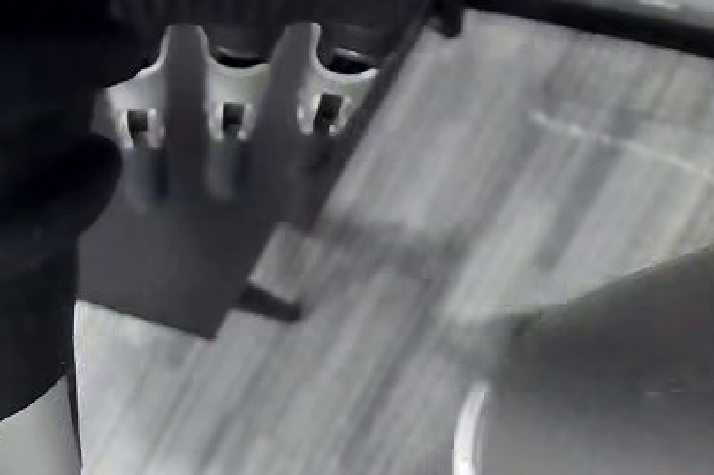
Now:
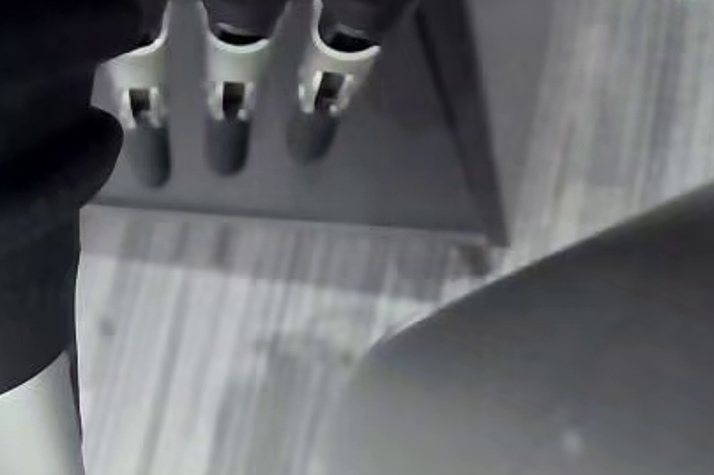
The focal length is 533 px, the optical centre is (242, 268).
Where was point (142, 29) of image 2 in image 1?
on the gripper
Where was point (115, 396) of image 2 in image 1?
out of view
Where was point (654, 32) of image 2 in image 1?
[505, 149]
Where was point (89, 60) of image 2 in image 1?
on the gripper
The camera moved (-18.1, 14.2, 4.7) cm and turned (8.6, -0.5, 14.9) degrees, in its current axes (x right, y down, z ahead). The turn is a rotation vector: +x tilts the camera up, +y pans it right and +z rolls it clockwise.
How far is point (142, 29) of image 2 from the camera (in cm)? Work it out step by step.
Same point in image 1: it moves with the camera, so can't triangulate
Depth ≈ 6.8 cm
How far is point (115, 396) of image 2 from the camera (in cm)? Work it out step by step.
Same point in image 1: out of view, so can't triangulate
Depth ≈ 81.6 cm
